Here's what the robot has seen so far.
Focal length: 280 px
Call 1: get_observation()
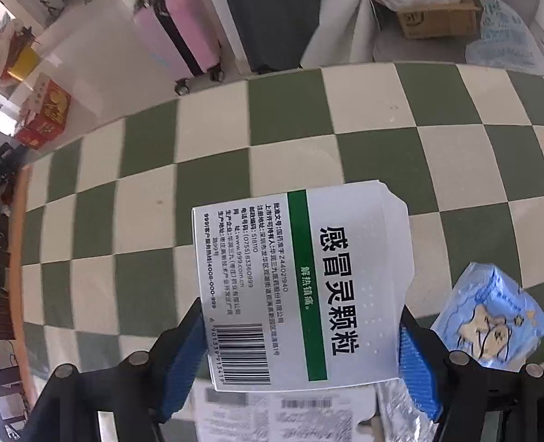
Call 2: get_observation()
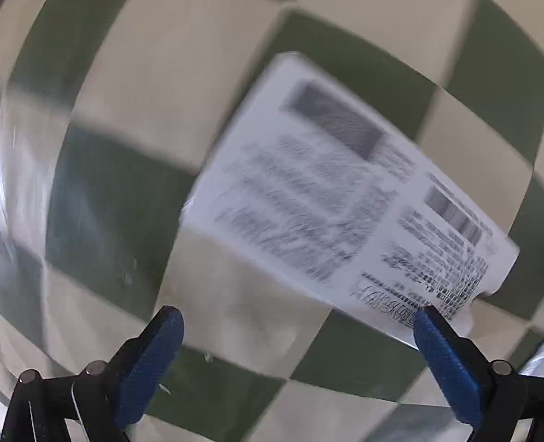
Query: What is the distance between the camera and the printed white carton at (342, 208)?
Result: about 3.8 inches
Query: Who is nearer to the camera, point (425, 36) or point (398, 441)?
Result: point (425, 36)
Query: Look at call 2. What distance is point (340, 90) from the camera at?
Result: about 3.5 inches
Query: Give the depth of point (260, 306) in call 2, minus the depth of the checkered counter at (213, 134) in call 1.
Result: -5.3 inches
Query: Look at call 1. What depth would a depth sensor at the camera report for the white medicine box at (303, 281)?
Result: about 3.6 inches
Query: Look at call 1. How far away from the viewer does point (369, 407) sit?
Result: about 6.4 inches
